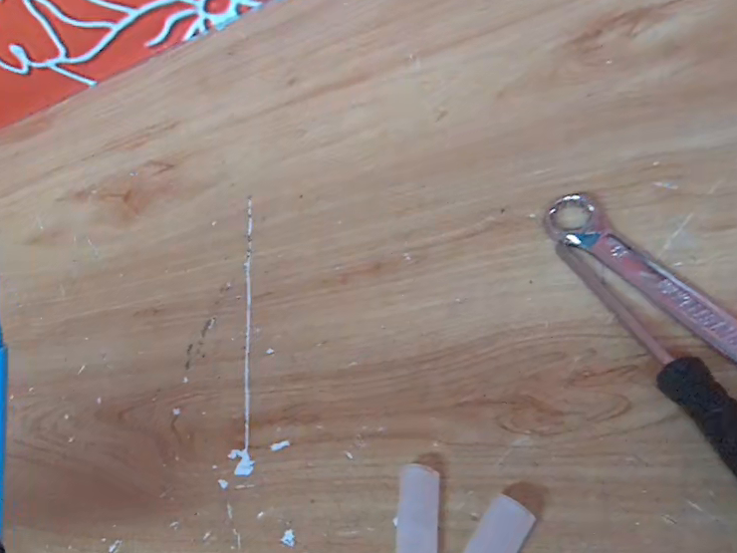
Do you think the point at 252,140 or the point at 661,181 is closer to the camera?
Options: the point at 252,140 | the point at 661,181
the point at 661,181
I'm trying to figure out how much farther back the point at 458,233 is than the point at 205,548. Any idea?
Options: 1.7 cm | 4.8 cm | 1.0 cm | 2.8 cm
4.8 cm
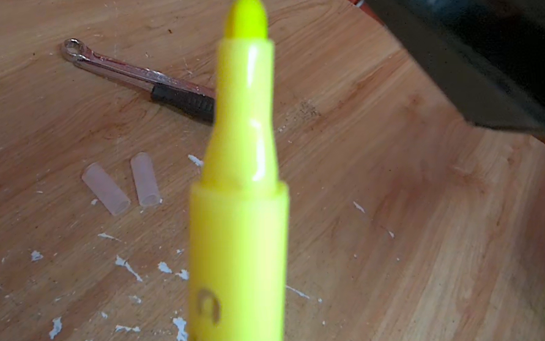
Do you think the point at 148,125 or the point at 367,110 is closer to the camera?
Options: the point at 367,110 | the point at 148,125
the point at 148,125
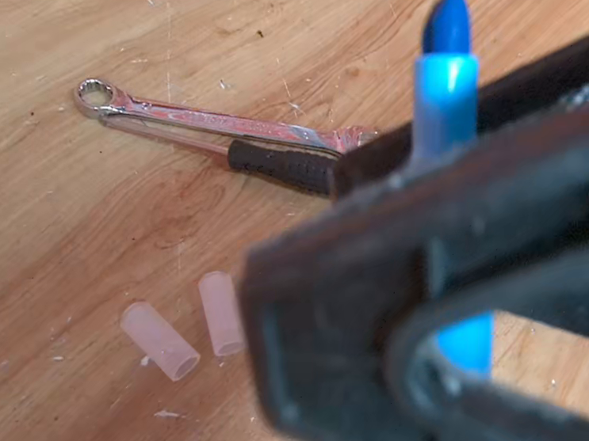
Do you think the point at 122,439 or the point at 193,54 is closer to the camera?
Options: the point at 193,54 | the point at 122,439
the point at 122,439
